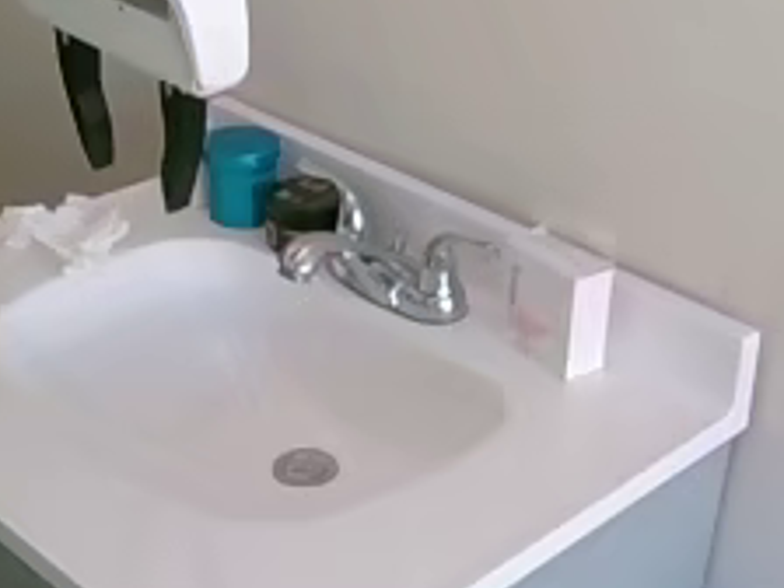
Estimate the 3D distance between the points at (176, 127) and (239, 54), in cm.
7.2
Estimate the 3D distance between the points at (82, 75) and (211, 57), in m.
0.15
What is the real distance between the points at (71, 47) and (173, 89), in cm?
10.8
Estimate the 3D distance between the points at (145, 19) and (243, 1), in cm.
6.3
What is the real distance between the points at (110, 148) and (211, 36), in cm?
18.4
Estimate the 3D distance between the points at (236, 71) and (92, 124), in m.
0.16
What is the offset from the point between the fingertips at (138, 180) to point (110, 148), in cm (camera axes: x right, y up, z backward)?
-2.4, 2.6, -2.0
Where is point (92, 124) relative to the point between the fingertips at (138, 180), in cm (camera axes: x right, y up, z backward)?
-3.1, 3.8, 0.0
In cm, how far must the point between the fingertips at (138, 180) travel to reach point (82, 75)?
7.6
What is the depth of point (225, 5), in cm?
79.5
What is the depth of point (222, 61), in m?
0.81
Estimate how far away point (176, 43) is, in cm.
80.7
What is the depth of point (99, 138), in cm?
93.8
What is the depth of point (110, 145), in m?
0.95
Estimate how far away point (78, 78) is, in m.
0.91
